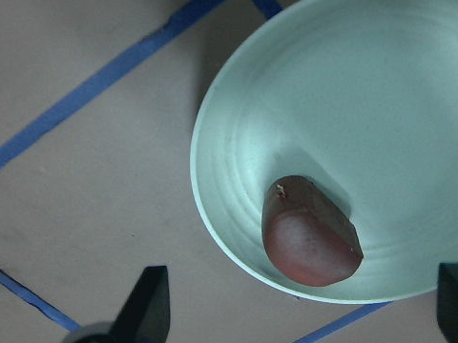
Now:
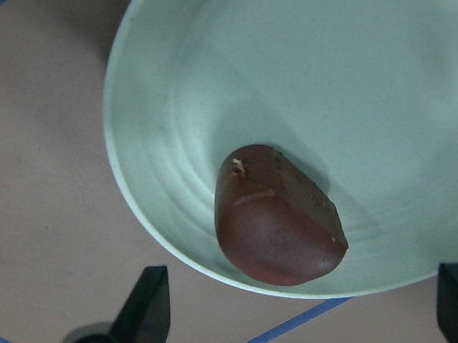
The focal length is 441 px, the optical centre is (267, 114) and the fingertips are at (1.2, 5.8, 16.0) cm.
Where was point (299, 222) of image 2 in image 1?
[325, 233]
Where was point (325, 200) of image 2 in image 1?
[346, 221]
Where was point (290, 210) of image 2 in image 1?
[318, 223]
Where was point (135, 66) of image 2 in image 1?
[213, 116]
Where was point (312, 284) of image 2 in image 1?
[337, 291]
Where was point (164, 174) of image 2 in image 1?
[225, 196]
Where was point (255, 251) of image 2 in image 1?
[291, 254]
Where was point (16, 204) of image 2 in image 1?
[114, 216]
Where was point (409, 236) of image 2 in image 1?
[417, 255]
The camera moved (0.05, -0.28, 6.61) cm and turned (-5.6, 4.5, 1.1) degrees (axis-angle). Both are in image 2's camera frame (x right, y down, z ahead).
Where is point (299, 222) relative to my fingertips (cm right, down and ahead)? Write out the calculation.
In image 1: (325, 233)
Lens distortion: small
Without the rotation = (325, 233) rotated by (5.6, -4.5, -1.1) degrees = (291, 186)
Parallax in y = 186 - 222 = -36 px
Pixels from centre = 186 - 114 = 72 px
Depth = (focal length * move down - pixels from centre * move ahead) / parallax = (441 * (-0.28) - 72 * 6.61) / (-36) = (-123.48 - 475.92) / (-36) = -599.4 / (-36) = 16.6 cm
Right of the camera = (x - centre x) * depth / focal length = (299 - 267) * 16.6 / 441 = 1.2 cm
Down from the camera = (y - centre y) * depth / focal length = (222 - 114) * 16.6 / 441 = 4.1 cm
From the fingertips = (right, down, depth) - fingertips = (1.2, 4.1, 16.6) - (1.2, 5.8, 16.0) = (0.0, -1.7, 0.6) cm
Would closing now pinch that exact spot? maybe
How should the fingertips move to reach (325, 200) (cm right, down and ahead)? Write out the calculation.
In image 1: (346, 221)
Lens distortion: small
Without the rotation = (346, 221) rotated by (5.6, -4.5, -1.1) degrees = (311, 174)
Parallax in y = 174 - 200 = -26 px
Pixels from centre = 174 - 114 = 60 px
Depth = (focal length * move down - pixels from centre * move ahead) / parallax = (441 * (-0.28) - 60 * 6.61) / (-26) = (-123.48 - 396.6) / (-26) = -520.08 / (-26) = 20.0 cm
Right of the camera = (x - centre x) * depth / focal length = (325 - 267) * 20.0 / 441 = 2.6 cm
Down from the camera = (y - centre y) * depth / focal length = (200 - 114) * 20.0 / 441 = 3.9 cm
From the fingertips = (right, down, depth) - fingertips = (2.6, 3.9, 20.0) - (1.2, 5.8, 16.0) = (1.4, -1.9, 4.0) cm
Would closing now pinch that exact spot? no
